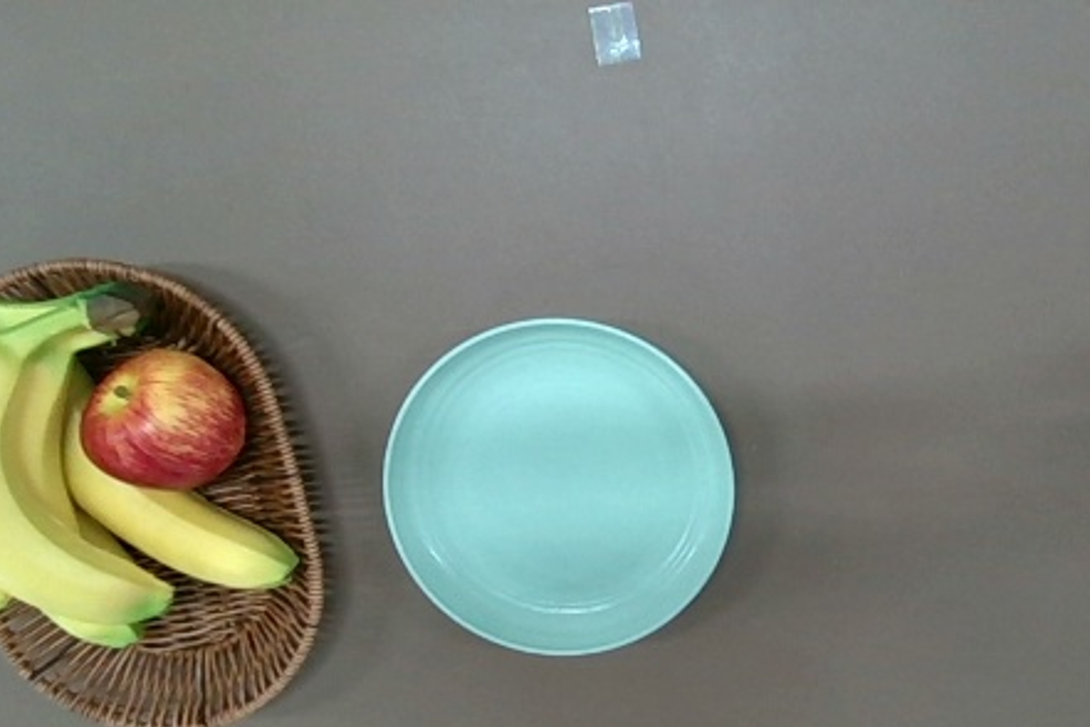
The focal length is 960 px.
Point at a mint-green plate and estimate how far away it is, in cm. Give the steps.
Pixel: (557, 458)
Opposite edges: (384, 487), (732, 487)
Size in the image = 732 - 384 = 348 px
True size ~ 19.7 cm
Depth = focal length * true size / size in the image = 960 * 19.7 / 348 = 54.3 cm
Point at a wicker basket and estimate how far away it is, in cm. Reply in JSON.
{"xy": [223, 649], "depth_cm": 57.7}
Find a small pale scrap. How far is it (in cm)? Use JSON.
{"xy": [614, 23], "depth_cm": 51.1}
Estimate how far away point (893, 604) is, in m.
0.58
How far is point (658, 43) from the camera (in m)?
0.51
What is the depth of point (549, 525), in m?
0.56
